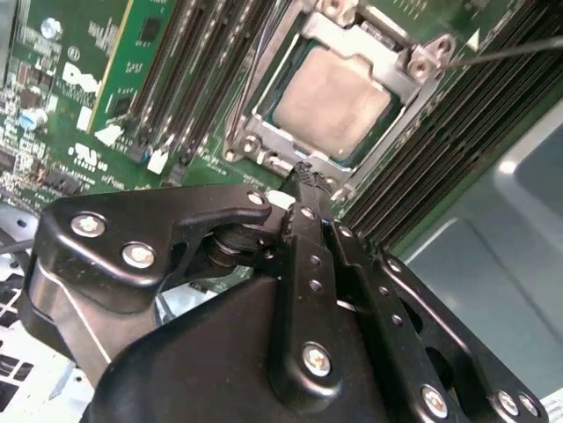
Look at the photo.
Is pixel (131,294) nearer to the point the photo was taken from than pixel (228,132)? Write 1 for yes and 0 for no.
1

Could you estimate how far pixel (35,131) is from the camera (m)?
0.175 meters

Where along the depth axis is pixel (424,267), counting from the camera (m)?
0.195 meters

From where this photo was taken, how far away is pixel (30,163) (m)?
0.185 meters

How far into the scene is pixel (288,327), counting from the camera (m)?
0.067 meters

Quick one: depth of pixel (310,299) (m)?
0.077 meters

